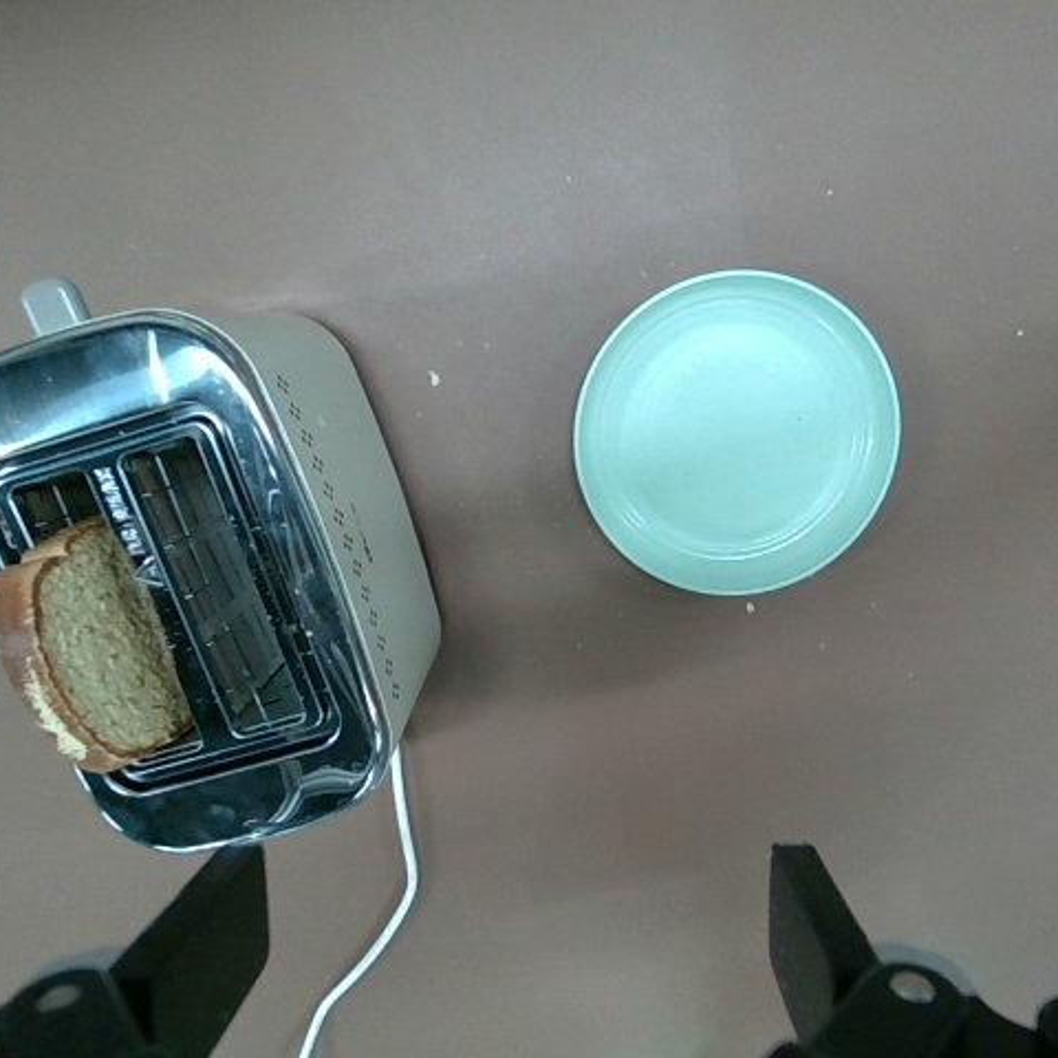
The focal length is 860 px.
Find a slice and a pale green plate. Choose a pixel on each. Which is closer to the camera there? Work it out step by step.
Slice: at (87, 655), depth ≈ 36.2 cm
Pale green plate: at (737, 428), depth ≈ 53.7 cm
Depths: 36.2 < 53.7
Answer: slice
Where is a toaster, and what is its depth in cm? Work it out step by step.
Position in the image: (223, 439)
Edges: (100, 318), (315, 818)
Size in pixels = √((315 - 100)² + (818 - 318)²) = 544 px
True size ≈ 24.1 cm
Depth = focal length × true size / size in pixels = 860 × 24.1 / 544 = 38.1 cm
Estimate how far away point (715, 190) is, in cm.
50.7
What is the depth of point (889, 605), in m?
0.57
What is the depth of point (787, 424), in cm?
53.5
